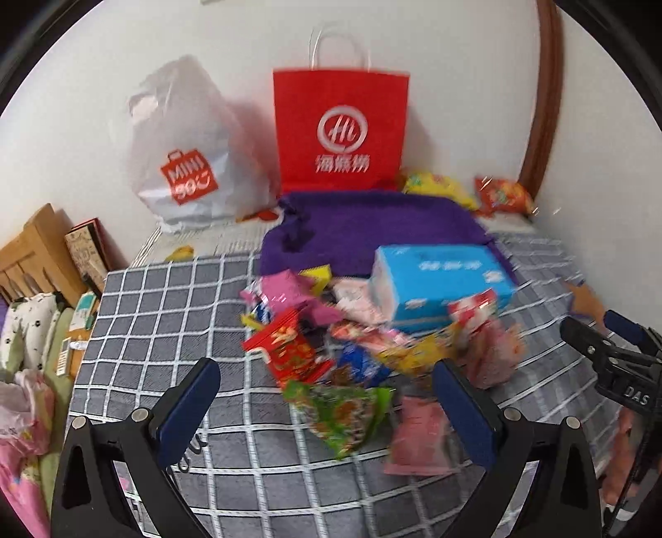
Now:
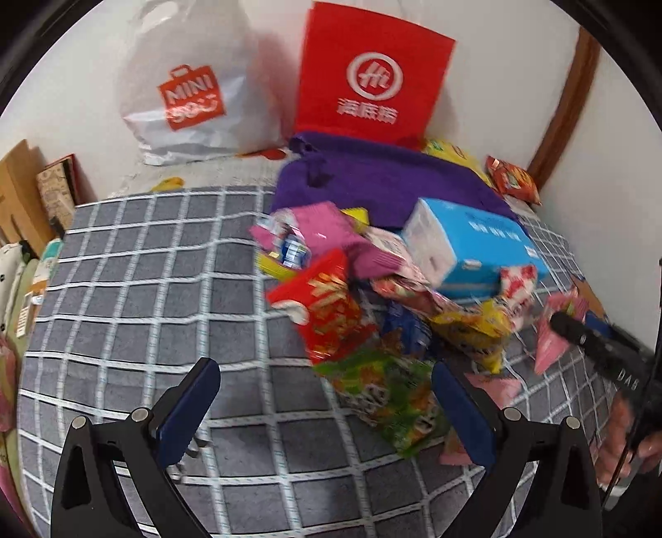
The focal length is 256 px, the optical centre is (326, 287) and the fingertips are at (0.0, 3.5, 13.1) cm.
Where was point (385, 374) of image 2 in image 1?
[309, 398]
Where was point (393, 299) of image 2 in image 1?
[348, 340]
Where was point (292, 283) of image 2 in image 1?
[261, 335]
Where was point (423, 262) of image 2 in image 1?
[383, 303]
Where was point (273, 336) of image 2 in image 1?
[255, 372]
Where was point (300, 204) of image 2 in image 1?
[270, 272]
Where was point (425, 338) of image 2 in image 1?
[372, 369]
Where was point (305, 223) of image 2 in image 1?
[268, 290]
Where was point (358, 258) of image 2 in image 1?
[312, 311]
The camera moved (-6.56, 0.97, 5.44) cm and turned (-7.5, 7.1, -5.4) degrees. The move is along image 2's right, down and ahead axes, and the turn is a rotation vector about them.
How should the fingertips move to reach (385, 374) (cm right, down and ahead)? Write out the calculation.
Same point in image 1: (309, 398)
Lens distortion: small
Without the rotation = (309, 398) rotated by (7.5, -7.1, 5.4) degrees = (270, 358)
Shift in x = 270 - 385 = -115 px
Pixels from centre = 270 - 326 = -56 px
Depth = (focal length · move right - pixels from centre · move ahead) / shift = (256 · (-6.56) - (-56) · 5.44) / (-115) = (-1679.36 - (-304.64)) / (-115) = -1374.72 / (-115) = 12.0 cm
Right of the camera ≈ 2.9 cm
Down from the camera ≈ 4.4 cm
Offset = (right, down, depth) - fingertips = (2.9, 4.4, 12.0) - (0.0, 3.5, 13.1) = (2.9, 0.9, -1.1) cm
Would closing now pinch that exact spot? maybe
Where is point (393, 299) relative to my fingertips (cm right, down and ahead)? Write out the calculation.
Same point in image 1: (348, 340)
Lens distortion: small
Without the rotation = (348, 340) rotated by (7.5, -7.1, 5.4) degrees = (313, 306)
Shift in x = 313 - 393 = -80 px
Pixels from centre = 313 - 326 = -13 px
Depth = (focal length · move right - pixels from centre · move ahead) / shift = (256 · (-6.56) - (-13) · 5.44) / (-80) = (-1679.36 - (-70.72)) / (-80) = -1608.64 / (-80) = 20.1 cm
Right of the camera ≈ 5.4 cm
Down from the camera ≈ 1.0 cm
Offset = (right, down, depth) - fingertips = (5.4, 1.0, 20.1) - (0.0, 3.5, 13.1) = (5.4, -2.5, 7.0) cm
Would closing now pinch that exact spot? no
